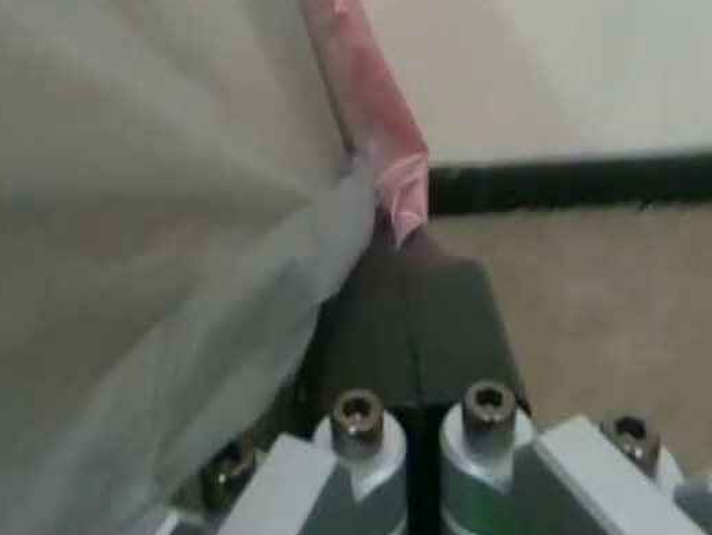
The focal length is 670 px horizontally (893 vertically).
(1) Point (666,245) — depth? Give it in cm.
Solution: roughly 69 centimetres
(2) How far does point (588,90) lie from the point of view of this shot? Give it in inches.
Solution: roughly 26 inches
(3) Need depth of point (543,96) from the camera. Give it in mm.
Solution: roughly 682 millimetres
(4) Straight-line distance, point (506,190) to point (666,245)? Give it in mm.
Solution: roughly 167 millimetres
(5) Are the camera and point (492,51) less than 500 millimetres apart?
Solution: no
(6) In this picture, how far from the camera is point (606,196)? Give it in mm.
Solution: roughly 725 millimetres
